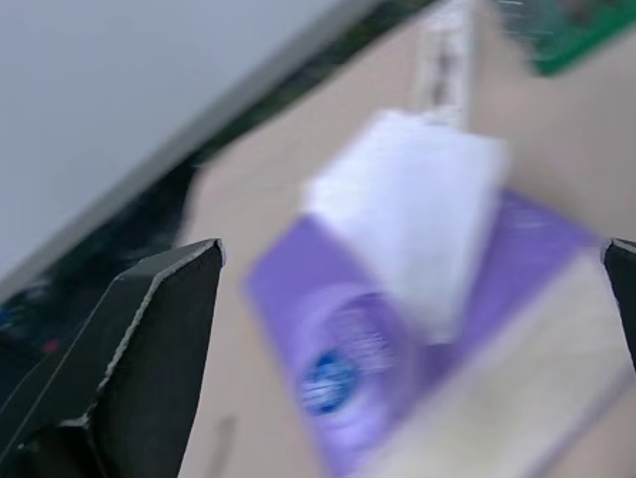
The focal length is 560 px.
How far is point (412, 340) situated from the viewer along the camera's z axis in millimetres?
154

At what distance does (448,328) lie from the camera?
0.149 metres

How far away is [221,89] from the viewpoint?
1.932 feet

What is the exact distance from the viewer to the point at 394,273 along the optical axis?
0.170 meters

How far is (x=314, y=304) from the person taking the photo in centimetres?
19.1

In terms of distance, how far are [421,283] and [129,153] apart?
552mm

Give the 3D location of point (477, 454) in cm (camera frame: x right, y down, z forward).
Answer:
(4.5, 6.1, 15.8)

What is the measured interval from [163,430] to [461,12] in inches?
13.78

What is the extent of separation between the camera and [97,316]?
74mm

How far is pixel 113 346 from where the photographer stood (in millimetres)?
68

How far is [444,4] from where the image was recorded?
0.379 meters

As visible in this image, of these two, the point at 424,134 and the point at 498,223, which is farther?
the point at 424,134

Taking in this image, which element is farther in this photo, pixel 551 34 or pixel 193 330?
pixel 551 34

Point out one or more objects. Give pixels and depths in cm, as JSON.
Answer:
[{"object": "purple tissue pack", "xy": [486, 381], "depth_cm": 14.8}]

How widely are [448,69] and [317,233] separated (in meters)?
0.179

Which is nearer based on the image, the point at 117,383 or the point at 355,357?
the point at 117,383

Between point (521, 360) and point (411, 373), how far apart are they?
0.099 feet

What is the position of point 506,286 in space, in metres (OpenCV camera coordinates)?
(0.051, 0.013, 0.148)
